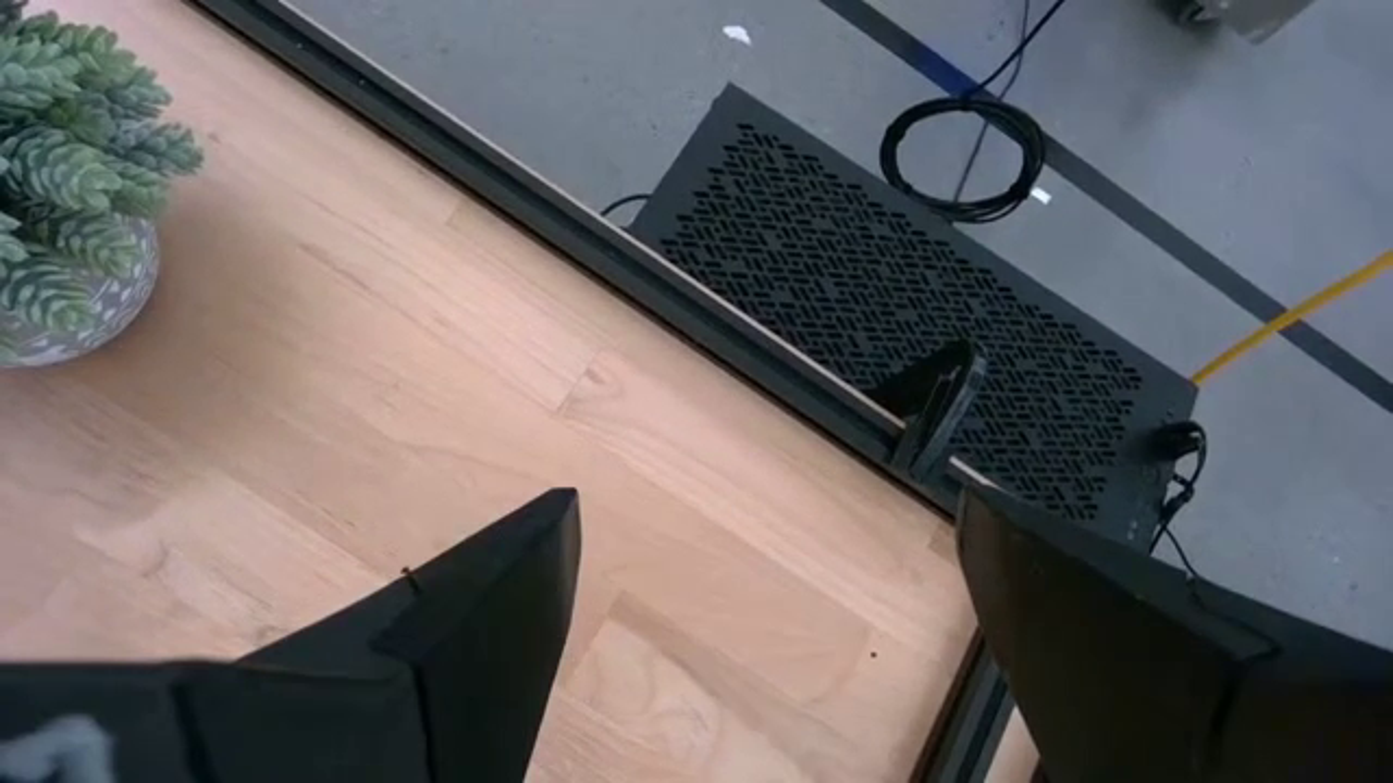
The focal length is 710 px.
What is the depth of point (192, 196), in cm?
31.8
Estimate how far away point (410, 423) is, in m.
0.316
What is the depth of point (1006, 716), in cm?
33.3
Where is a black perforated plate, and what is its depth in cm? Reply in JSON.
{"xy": [795, 235], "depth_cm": 70.4}
